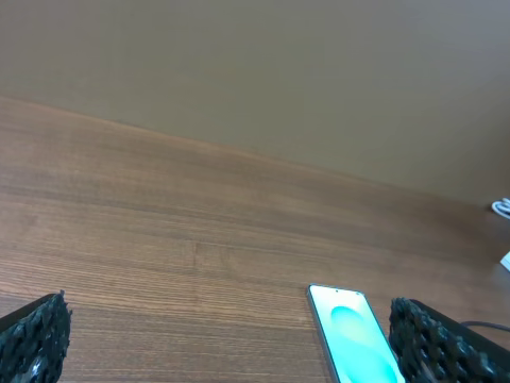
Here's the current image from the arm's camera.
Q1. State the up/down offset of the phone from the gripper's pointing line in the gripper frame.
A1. About 19.6 centimeters down.

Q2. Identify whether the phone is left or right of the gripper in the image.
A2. For the phone, it's right.

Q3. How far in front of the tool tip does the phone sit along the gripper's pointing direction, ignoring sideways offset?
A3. Estimated 14.3 centimeters.

